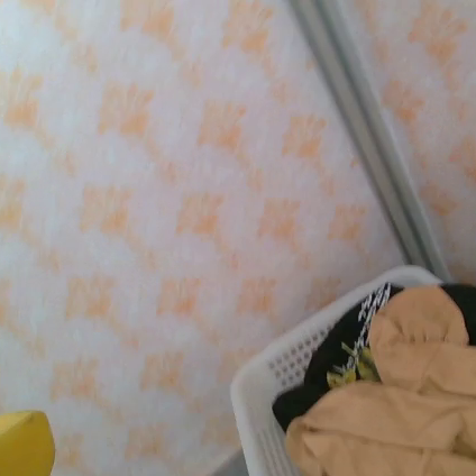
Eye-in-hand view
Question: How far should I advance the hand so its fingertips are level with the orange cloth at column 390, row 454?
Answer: About 18.4 cm, forward only.

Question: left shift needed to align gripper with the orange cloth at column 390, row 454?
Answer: nope

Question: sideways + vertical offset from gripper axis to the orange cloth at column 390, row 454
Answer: The gripper should go 9.9 cm to the right and 22.1 cm down.

